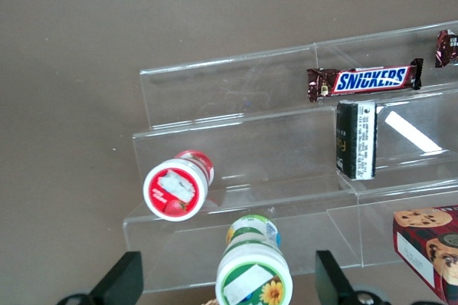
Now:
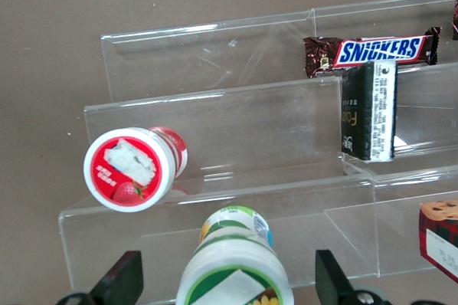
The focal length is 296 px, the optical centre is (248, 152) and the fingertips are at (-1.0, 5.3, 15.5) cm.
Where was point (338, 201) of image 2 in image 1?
[330, 210]
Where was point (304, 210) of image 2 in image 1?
[304, 217]
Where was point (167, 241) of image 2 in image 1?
[202, 240]
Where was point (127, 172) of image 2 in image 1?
[174, 193]
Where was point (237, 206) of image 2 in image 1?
[253, 215]
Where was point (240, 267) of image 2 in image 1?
[256, 262]
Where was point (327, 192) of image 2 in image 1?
[322, 204]
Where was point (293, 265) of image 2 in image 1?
[296, 258]
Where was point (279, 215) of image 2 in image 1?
[286, 220]
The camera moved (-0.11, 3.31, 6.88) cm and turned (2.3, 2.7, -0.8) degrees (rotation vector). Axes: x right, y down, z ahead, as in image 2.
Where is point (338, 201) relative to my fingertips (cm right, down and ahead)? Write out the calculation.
Same point in image 1: (330, 210)
Lens distortion: small
With the camera's turn undone = (330, 210) rotated by (-2.3, -2.7, 0.8) degrees = (315, 223)
Parallax in x = 315 − 338 = -23 px
Pixels from centre = 315 − 248 = 67 px
Depth = (focal length × move right − pixels from centre × move ahead) ÷ parallax = (296 × (-0.11) − 67 × 6.88) ÷ (-23) = (-32.56 − 460.96) ÷ (-23) = -493.52 ÷ (-23) = 21.5 cm
Right of the camera = (x − centre x) × depth ÷ focal length = (338 − 248) × 21.5 ÷ 296 = 6.5 cm
Down from the camera = (y − centre y) × depth ÷ focal length = (201 − 152) × 21.5 ÷ 296 = 3.6 cm
From the fingertips = (right, down, depth) − fingertips = (6.5, 3.6, 21.5) − (-1.0, 5.3, 15.5) = (7.5, -1.7, 6.0) cm
Is that point where the fingertips would close? no
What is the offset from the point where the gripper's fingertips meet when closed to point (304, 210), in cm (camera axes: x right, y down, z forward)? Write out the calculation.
Same point in image 1: (304, 217)
Lens distortion: small
With the camera's turn undone = (304, 217) rotated by (-2.3, -2.7, 0.8) degrees = (289, 230)
Parallax in y = 230 − 210 = 20 px
Pixels from centre = 230 − 152 = 78 px
Depth = (focal length × move down − pixels from centre × move ahead) ÷ parallax = (296 × 3.31 − 78 × 6.88) ÷ 20 = (979.76 − 536.64) ÷ 20 = 443.12 ÷ 20 = 22.2 cm
Right of the camera = (x − centre x) × depth ÷ focal length = (304 − 248) × 22.2 ÷ 296 = 4.2 cm
Down from the camera = (y − centre y) × depth ÷ focal length = (210 − 152) × 22.2 ÷ 296 = 4.3 cm
From the fingertips = (right, down, depth) − fingertips = (4.2, 4.3, 22.2) − (-1.0, 5.3, 15.5) = (5.2, -1.0, 6.7) cm
Is that point where the fingertips would close? no
